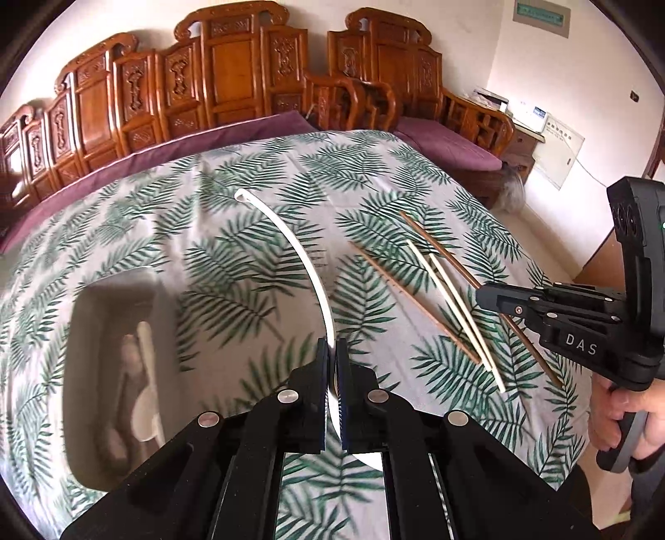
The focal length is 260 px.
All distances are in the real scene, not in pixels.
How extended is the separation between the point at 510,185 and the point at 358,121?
4.035ft

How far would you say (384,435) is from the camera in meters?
0.067

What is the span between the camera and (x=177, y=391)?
0.574 feet

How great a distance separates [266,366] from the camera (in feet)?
0.701

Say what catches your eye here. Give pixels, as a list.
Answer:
- cream spoon [314,278]
- grey tray [83,332]

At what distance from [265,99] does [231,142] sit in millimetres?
367

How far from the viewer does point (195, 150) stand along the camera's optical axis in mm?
728

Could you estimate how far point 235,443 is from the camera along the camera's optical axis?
65mm

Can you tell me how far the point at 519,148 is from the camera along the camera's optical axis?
1.041 m

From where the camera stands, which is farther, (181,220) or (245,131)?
(245,131)

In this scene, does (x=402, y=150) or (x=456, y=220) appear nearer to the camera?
(x=456, y=220)

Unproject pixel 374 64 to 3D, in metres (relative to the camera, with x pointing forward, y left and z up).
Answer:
(0.930, -0.215, 1.105)

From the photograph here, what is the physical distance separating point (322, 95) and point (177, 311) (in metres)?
0.920

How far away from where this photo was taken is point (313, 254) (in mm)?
301

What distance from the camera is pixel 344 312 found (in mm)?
255

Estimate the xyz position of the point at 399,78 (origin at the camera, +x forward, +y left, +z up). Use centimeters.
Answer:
(100.7, -35.8, 109.3)

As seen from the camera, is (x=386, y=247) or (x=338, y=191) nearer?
(x=386, y=247)

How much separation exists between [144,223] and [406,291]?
1.306 feet
